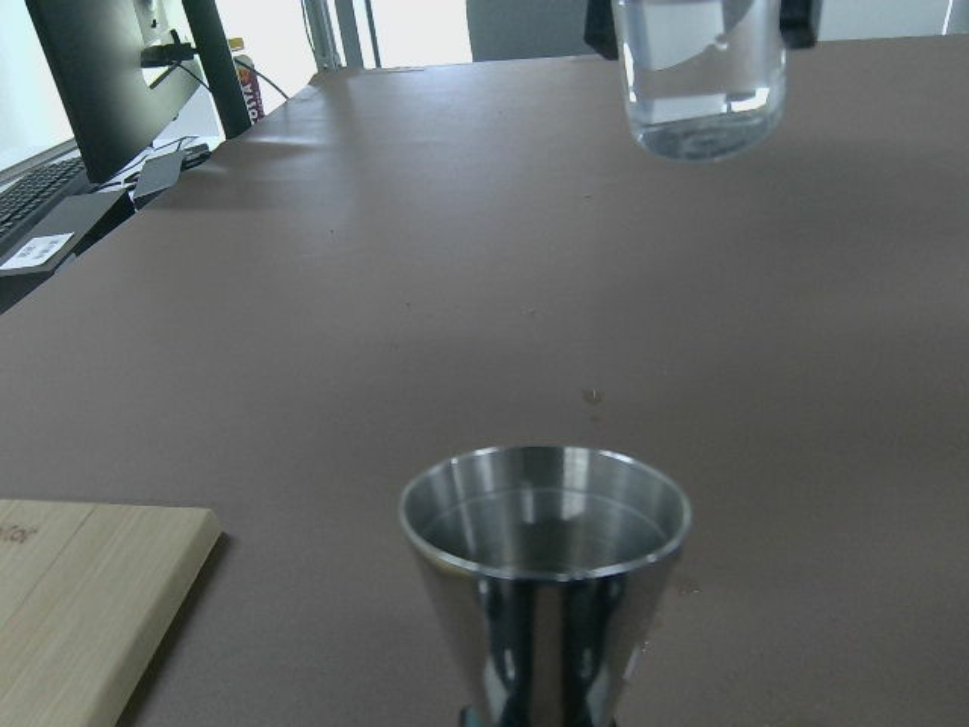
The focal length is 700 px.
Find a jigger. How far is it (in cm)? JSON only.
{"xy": [547, 546], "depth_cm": 14.6}
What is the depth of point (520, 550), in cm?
14.5
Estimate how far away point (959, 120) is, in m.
0.742
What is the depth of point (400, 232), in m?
0.639
